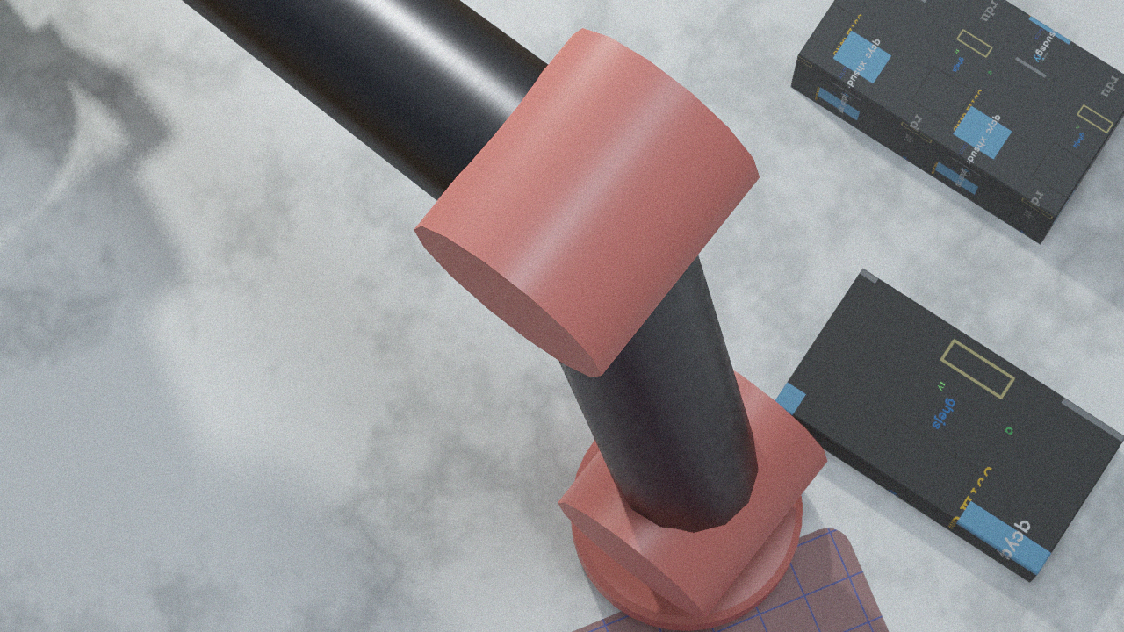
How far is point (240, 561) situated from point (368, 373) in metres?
0.125

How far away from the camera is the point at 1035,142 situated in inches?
78.98

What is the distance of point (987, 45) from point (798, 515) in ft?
0.902

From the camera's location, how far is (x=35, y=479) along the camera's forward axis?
80.28 inches

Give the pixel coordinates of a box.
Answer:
(948, 425)

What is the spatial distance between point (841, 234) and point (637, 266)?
0.624 meters

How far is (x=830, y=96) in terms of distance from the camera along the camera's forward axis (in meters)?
2.052

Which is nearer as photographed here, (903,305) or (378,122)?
(378,122)

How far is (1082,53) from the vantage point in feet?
6.614

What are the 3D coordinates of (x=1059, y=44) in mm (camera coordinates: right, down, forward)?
(270, -147, 2017)

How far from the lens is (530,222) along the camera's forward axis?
144.2 centimetres

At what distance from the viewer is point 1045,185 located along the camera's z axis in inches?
78.79

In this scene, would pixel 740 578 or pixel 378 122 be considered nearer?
pixel 378 122

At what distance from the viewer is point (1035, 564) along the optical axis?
1992 mm

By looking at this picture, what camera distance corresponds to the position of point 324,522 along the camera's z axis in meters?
2.034

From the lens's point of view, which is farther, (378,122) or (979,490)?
(979,490)

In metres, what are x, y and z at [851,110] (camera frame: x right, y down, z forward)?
(0.159, -0.113, 2.050)

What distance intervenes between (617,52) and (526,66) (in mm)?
56
